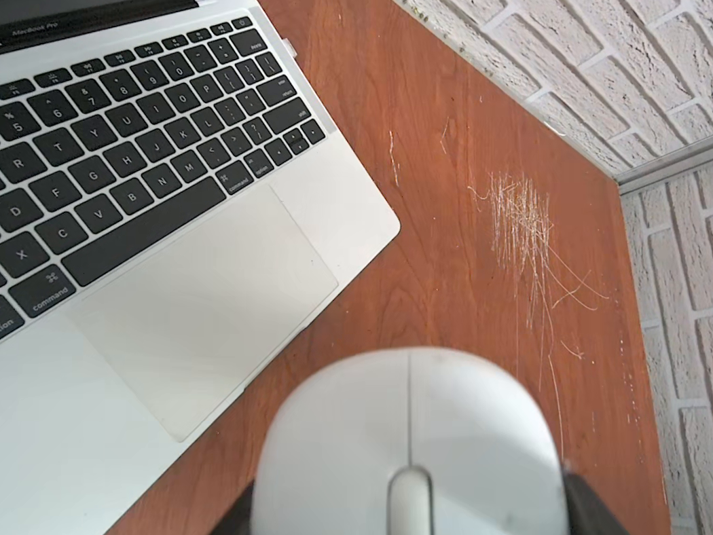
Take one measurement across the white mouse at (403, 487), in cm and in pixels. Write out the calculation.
Real span ≈ 5.5 cm
Edges: (254, 487), (563, 487)
Apparent span = 563 − 254 = 309 px
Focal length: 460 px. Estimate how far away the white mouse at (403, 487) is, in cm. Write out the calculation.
Distance = focal length × real span ÷ apparent span = 460 × 5.5 ÷ 309 = 8.2 cm
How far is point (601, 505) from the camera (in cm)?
8.2
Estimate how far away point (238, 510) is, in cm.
8.3
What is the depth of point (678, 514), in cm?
63.2
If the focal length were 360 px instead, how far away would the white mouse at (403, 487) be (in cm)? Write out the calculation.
Distance = focal length × real span ÷ apparent span = 360 × 5.5 ÷ 309 = 6.4 cm
